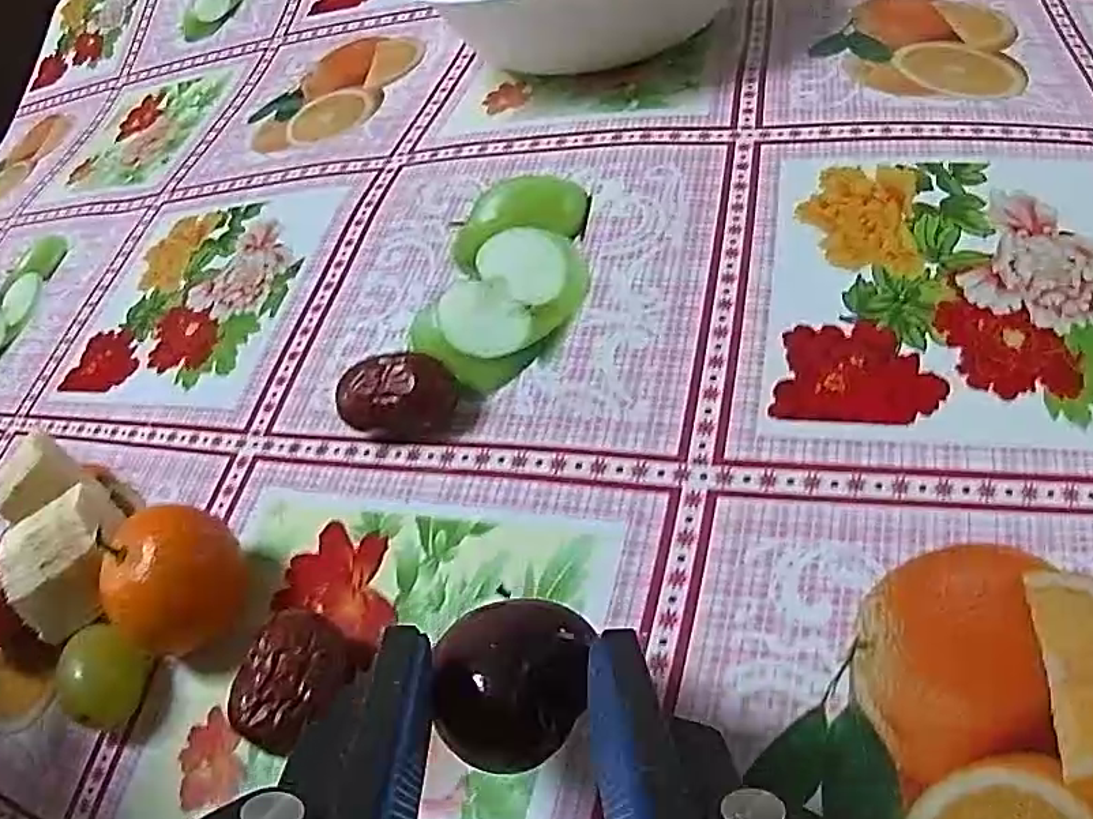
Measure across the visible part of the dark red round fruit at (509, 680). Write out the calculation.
Physical size ≈ 2.6 cm
Endpoints: (498, 771), (520, 599)
Apparent size = √((520 − 498)² + (771 − 599)²) = 173 px
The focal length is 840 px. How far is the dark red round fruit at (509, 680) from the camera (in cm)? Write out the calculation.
Depth = focal length × physical size / apparent size = 840 × 2.6 / 173 = 12.6 cm
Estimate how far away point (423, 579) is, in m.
0.184
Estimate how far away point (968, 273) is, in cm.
18.6
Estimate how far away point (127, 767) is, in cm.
17.5
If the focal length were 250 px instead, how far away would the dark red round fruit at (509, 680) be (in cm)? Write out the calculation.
Depth = focal length × physical size / apparent size = 250 × 2.6 / 173 = 3.8 cm
